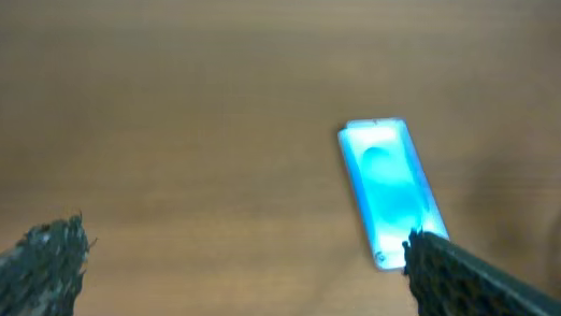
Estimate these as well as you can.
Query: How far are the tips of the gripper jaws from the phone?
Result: about 31.4 cm
